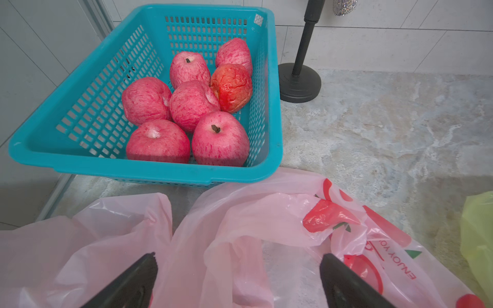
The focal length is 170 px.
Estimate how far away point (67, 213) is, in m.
0.235
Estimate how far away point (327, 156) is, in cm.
27.3
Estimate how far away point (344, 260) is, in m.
0.179
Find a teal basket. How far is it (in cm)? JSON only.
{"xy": [80, 164], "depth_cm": 15.0}
